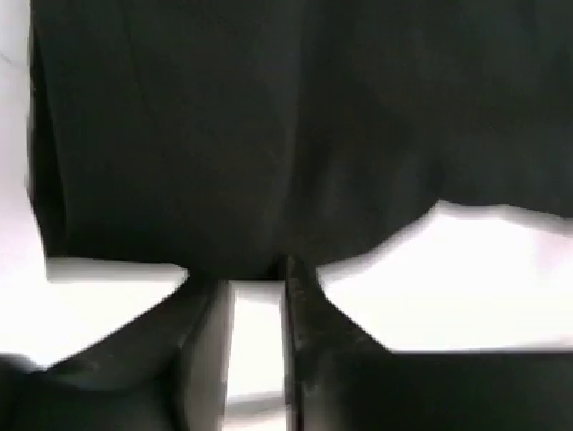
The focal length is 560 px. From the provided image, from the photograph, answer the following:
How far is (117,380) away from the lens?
0.067 meters

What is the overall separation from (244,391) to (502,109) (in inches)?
10.93

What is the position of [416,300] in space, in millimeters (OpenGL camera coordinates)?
(110, -72, -478)

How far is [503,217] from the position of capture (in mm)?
479

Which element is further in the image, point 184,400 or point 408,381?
point 184,400

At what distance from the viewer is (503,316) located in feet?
1.806

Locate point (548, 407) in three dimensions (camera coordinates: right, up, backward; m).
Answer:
(0.015, -0.011, -0.032)

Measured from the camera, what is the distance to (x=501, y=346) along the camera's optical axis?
571 mm

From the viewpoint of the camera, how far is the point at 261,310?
0.404 metres

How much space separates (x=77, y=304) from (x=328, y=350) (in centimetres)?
28.6

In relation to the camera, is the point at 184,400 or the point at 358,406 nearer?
the point at 358,406

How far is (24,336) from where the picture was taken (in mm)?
328

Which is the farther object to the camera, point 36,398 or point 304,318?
point 304,318

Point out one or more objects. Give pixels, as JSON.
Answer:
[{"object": "shorts", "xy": [328, 40]}]

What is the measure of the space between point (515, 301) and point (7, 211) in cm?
45.8

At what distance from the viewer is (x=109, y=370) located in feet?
0.239

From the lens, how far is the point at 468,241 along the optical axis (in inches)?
18.67
